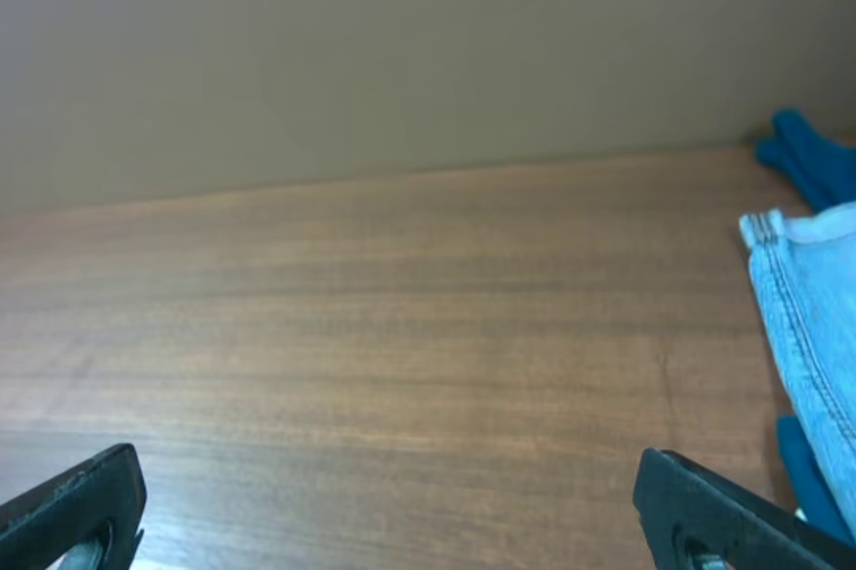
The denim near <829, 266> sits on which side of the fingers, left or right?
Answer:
Right
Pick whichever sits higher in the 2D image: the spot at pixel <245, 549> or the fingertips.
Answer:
The fingertips
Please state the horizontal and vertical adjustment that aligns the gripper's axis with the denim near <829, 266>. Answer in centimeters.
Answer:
29.0 cm right / 6.3 cm down
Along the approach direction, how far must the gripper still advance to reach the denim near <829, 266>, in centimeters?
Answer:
About 25.1 cm
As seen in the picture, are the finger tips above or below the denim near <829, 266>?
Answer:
Below
